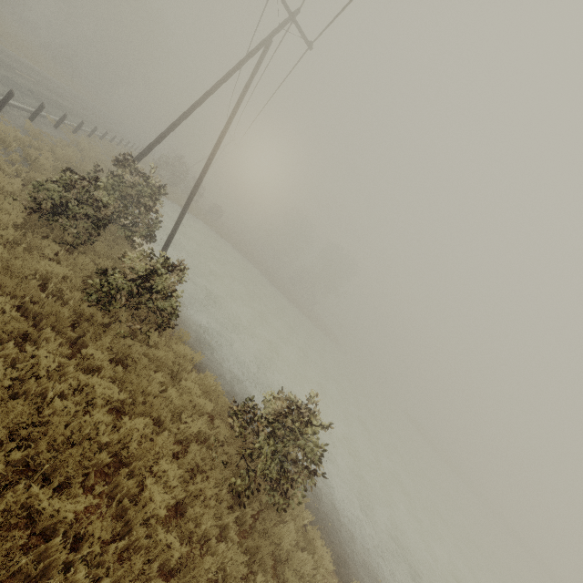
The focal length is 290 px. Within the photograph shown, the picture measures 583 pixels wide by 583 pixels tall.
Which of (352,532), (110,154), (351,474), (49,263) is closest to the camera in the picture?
(49,263)

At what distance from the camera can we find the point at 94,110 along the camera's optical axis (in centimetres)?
3222

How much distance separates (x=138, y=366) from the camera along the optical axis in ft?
20.7

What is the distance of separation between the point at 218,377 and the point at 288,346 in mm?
13552

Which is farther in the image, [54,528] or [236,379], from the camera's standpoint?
[236,379]

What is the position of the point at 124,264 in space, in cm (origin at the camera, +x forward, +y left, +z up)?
(720, 413, 66)

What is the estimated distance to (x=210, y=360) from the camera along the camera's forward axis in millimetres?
10625

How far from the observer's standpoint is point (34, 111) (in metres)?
14.0

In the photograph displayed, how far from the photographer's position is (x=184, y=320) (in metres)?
11.4

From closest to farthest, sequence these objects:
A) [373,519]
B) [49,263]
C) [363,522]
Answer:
[49,263] → [363,522] → [373,519]

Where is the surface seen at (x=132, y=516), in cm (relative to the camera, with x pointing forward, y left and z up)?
(435, 237, -337)

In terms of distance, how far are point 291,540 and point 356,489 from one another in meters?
7.23

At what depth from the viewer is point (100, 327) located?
6.29 m

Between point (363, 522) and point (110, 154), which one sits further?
point (110, 154)

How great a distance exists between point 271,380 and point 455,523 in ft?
74.5

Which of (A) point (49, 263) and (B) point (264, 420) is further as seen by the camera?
(A) point (49, 263)

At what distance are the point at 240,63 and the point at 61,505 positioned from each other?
15.9 m
